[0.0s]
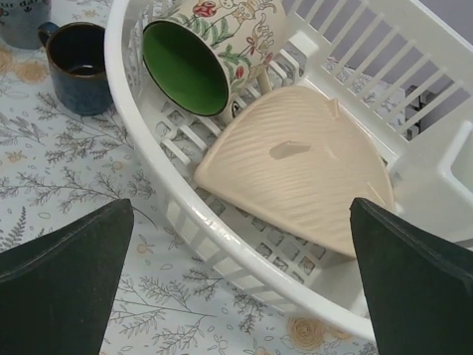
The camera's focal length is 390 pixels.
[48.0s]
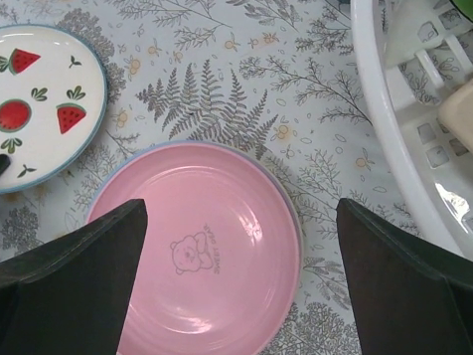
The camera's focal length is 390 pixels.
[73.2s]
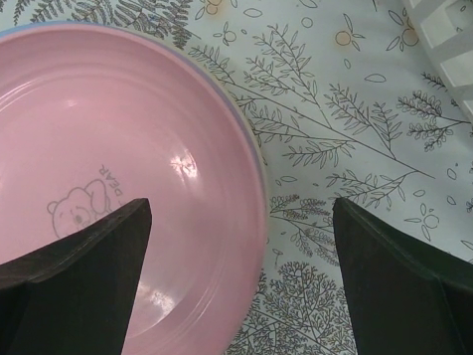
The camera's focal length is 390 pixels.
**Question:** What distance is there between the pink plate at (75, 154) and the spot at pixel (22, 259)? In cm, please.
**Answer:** I'd say 13.5 cm.

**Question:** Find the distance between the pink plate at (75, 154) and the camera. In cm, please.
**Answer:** Around 21.5 cm.

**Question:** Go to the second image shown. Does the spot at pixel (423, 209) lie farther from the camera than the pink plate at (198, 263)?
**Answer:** No.

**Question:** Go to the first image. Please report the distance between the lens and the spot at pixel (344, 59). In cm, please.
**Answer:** 46.9 cm.

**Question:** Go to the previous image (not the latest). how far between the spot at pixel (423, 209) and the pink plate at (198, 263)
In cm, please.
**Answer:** Estimated: 22.0 cm.

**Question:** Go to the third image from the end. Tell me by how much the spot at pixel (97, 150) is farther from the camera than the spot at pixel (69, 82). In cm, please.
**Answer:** About 5.3 cm.

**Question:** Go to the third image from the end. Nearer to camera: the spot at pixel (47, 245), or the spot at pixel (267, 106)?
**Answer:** That would be the spot at pixel (47, 245).

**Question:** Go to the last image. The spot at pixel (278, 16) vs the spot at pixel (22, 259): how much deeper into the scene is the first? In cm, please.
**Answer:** Approximately 13.1 cm.

